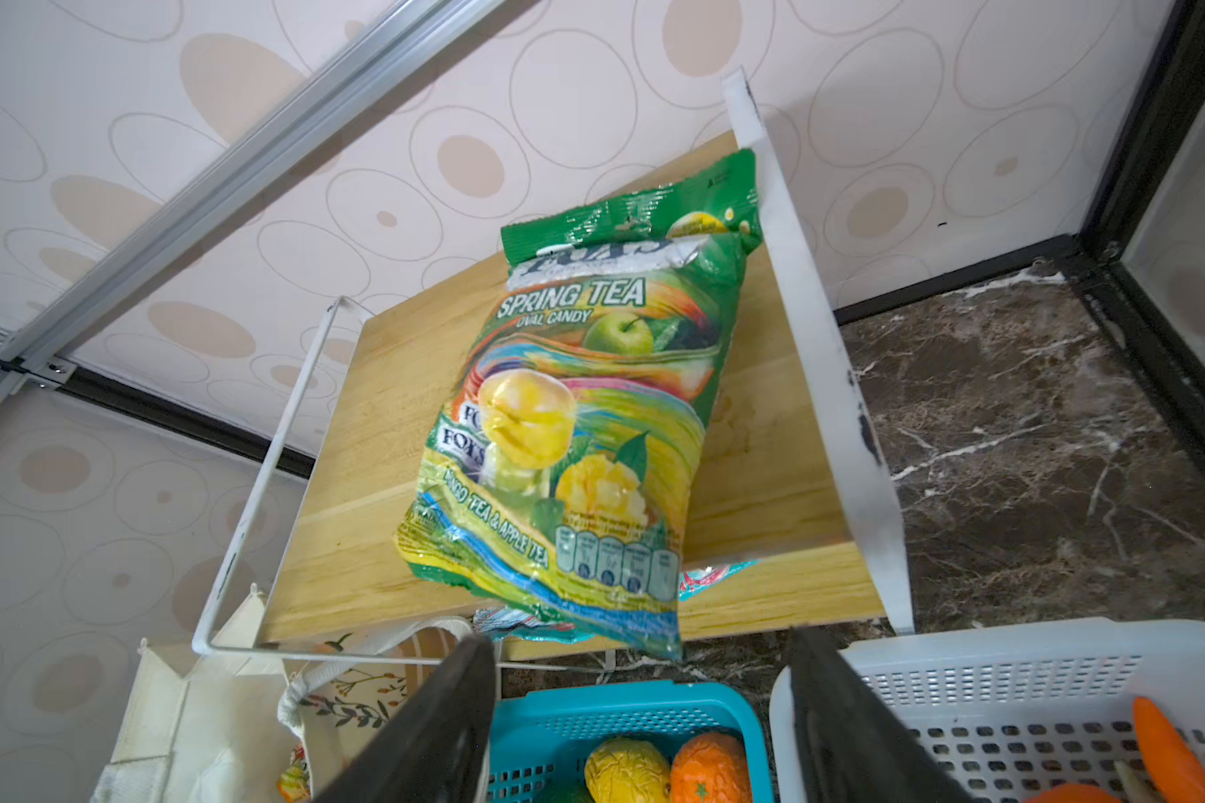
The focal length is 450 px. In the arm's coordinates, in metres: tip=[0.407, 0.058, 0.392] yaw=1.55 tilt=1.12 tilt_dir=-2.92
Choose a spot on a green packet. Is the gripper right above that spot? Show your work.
Green packet: pixel (545, 516)
Going straight down, the gripper lands at: (681, 664)
Gap right in the picture ≈ -0.031 m
Gap up in the picture ≈ 0.034 m
Picture right, in the arm's axes = (cos(yaw), sin(yaw)) = (cos(1.55), sin(1.55)) = (0.021, 1.000)
Picture up, in the arm's axes = (-sin(yaw), cos(yaw)) = (-1.000, 0.021)
Move = gap right × picture right + gap up × picture up = -0.031 × (0.021, 1.000) + 0.034 × (-1.000, 0.021) = (-0.035, -0.030) m
New position = tip + move = (0.407, 0.058) + (-0.035, -0.030) = (0.372, 0.028) m
Distance to move = √((-0.035)² + (-0.030)²) = 0.046 m
Lined up (within 0.02 m)? 0.046 ≥ 0.02, so no
